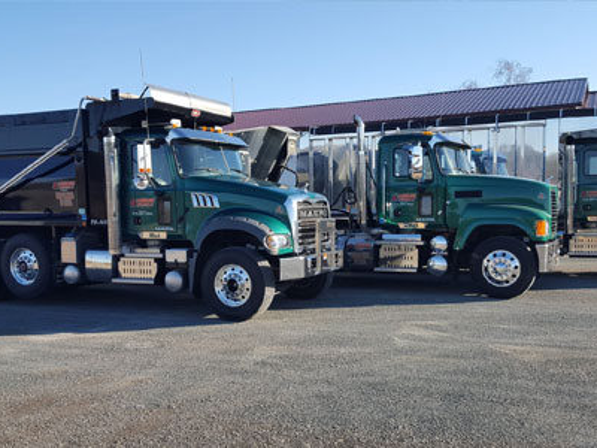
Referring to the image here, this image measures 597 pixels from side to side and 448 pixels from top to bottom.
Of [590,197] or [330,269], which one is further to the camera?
[590,197]

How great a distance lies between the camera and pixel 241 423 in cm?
436

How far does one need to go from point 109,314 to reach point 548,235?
269 inches

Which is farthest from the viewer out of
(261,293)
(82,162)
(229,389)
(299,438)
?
(82,162)

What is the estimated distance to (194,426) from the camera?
4.32 metres

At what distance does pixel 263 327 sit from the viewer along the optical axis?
299 inches

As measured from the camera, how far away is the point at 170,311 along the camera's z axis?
8993mm

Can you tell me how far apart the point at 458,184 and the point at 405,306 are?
7.94 feet

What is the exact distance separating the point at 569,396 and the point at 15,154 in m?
8.67

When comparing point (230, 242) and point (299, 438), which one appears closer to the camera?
point (299, 438)

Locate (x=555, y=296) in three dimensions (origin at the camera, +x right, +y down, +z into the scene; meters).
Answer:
(4.19, 1.18, 9.64)

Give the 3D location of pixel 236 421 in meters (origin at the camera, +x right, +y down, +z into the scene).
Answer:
(-0.45, 1.45, 4.39)

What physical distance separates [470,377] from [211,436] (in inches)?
96.5

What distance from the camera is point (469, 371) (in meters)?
5.49

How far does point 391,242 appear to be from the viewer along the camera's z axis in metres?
10.3

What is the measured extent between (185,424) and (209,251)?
4.31m

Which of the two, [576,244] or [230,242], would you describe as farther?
[576,244]

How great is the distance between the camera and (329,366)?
5.75 metres

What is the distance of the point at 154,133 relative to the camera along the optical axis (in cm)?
873

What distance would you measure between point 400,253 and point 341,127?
10.4 ft

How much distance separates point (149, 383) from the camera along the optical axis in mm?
5372

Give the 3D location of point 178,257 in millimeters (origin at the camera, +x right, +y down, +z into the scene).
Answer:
(-1709, 478, 8544)

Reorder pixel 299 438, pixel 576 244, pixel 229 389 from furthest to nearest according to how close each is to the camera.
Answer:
pixel 576 244 > pixel 229 389 > pixel 299 438
